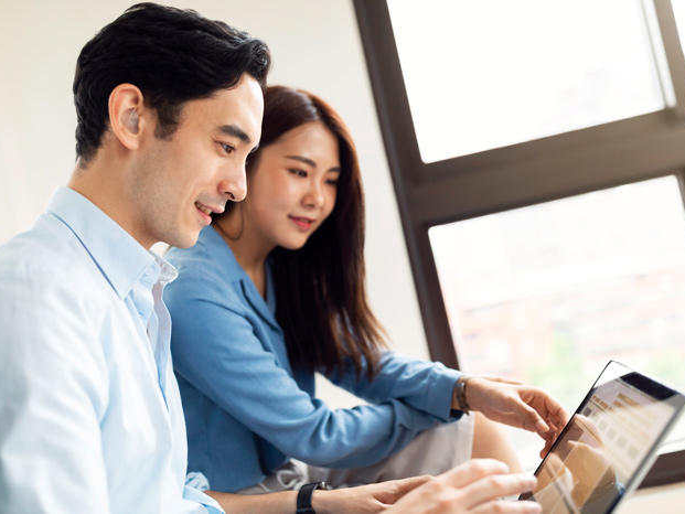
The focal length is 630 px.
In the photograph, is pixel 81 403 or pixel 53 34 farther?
pixel 53 34

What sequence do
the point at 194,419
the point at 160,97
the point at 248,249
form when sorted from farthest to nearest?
the point at 248,249 > the point at 194,419 > the point at 160,97

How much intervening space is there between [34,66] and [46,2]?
0.61 ft

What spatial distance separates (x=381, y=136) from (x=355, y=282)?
48 cm

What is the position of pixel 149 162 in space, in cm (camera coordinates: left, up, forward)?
(27, 13, 87)

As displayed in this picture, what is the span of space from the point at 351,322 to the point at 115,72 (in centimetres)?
88

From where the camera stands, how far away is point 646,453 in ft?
1.97

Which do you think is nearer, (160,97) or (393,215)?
(160,97)

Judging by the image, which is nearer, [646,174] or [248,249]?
[248,249]

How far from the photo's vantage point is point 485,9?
6.42 ft

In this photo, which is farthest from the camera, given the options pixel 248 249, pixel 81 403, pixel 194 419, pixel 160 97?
pixel 248 249

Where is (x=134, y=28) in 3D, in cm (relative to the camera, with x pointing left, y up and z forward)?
(30, 33, 91)

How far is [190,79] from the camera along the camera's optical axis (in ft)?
2.90

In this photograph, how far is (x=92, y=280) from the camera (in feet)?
2.48

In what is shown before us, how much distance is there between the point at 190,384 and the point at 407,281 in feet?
2.50

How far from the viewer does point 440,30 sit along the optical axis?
6.46ft

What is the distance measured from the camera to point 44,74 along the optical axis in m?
1.78

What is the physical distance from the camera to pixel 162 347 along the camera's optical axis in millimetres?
969

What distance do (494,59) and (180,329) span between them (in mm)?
1328

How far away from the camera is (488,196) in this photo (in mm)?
1855

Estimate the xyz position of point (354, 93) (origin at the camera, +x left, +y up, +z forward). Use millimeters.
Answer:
(-35, 470, 1810)

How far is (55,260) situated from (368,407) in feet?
2.56

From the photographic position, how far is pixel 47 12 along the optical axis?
178 centimetres
